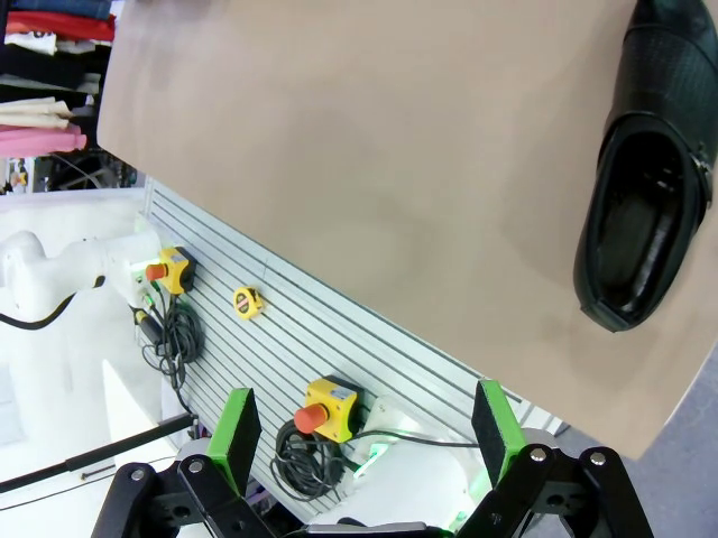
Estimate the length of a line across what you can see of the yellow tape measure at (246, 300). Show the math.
True size: about 5.8 cm
Opposite edges: (242, 287), (252, 317)
Apparent size = sqrt((252 - 242)^2 + (317 - 287)^2) = 32 px
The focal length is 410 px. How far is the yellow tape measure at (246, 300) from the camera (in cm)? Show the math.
Distance from the camera = focal length * true size / apparent size = 410 * 5.8 / 32 = 74.3 cm
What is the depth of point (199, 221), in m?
0.826
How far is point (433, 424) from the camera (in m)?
0.546
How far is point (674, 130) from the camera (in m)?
0.162
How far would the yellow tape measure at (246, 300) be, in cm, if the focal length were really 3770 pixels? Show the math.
Distance from the camera = focal length * true size / apparent size = 3770 * 5.8 / 32 = 683.3 cm
